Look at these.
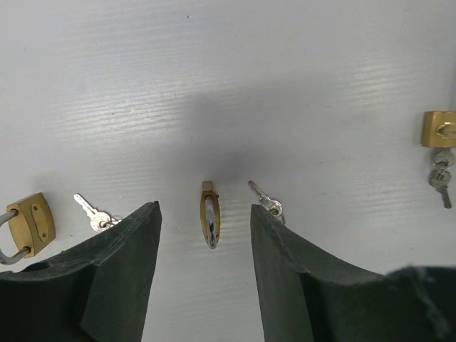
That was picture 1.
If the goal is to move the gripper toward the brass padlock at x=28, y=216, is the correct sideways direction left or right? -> Left
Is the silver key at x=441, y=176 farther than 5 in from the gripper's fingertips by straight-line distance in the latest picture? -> Yes
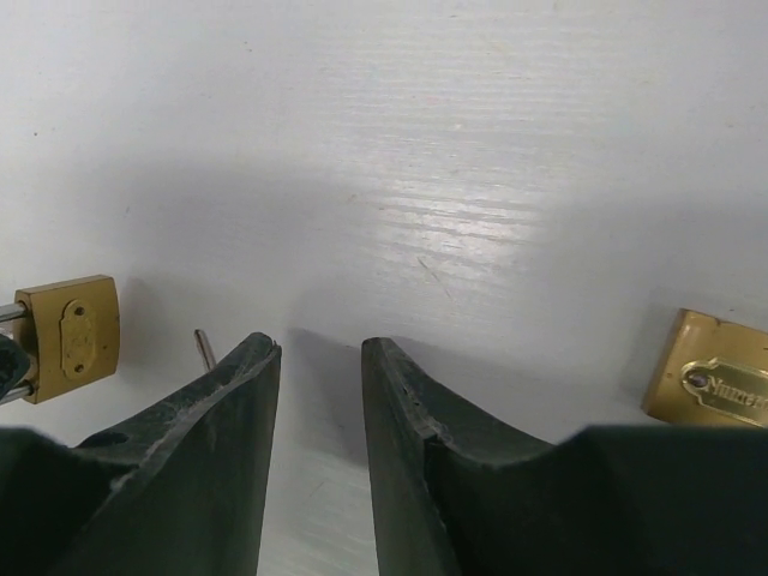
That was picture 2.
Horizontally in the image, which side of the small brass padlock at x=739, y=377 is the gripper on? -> Left
